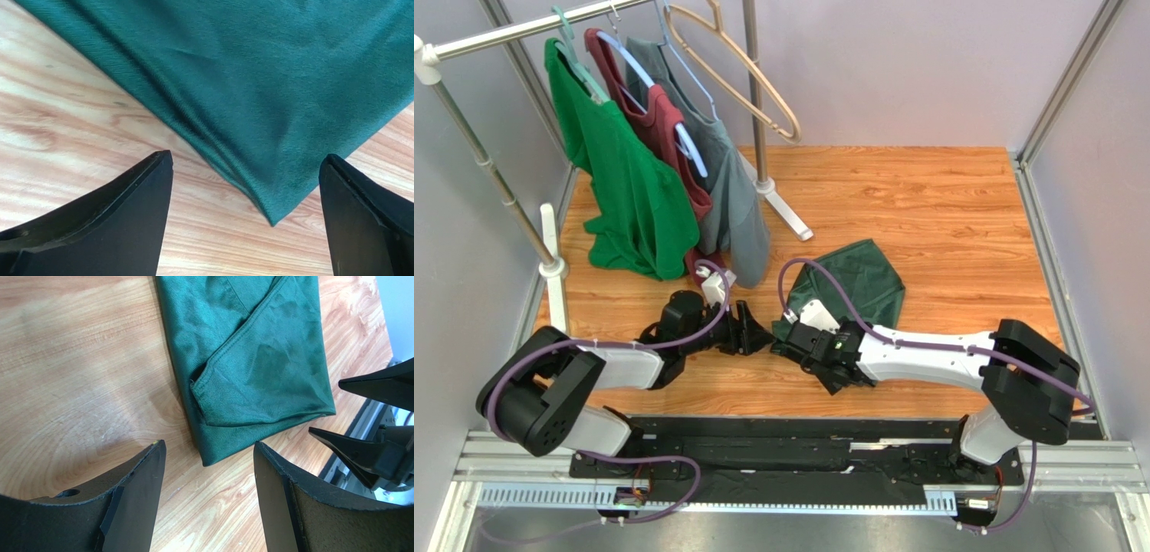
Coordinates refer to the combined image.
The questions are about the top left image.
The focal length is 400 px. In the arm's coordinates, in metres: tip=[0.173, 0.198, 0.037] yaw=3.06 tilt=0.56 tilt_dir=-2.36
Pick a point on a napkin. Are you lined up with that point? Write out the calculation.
Napkin: pixel (273, 16)
Going straight down, the gripper lands at: (221, 130)
Error right in the image ≈ 0.023 m
Error up in the image ≈ 0.047 m
Image right, in the arm's axes = (cos(yaw), sin(yaw)) = (cos(3.06), sin(3.06)) = (-0.997, 0.082)
Image up, in the arm's axes = (-sin(yaw), cos(yaw)) = (-0.082, -0.997)
Move = error right × image right + error up × image up = 0.023 × (-0.997, 0.082) + 0.047 × (-0.082, -0.997) = (-0.027, -0.045) m
Target = tip + move = (0.173, 0.198) + (-0.027, -0.045) = (0.146, 0.153) m
Length of the move = √((-0.027)² + (-0.045)²) = 0.052 m
Lined up (within 0.02 m)? 0.052 ≥ 0.02, so no
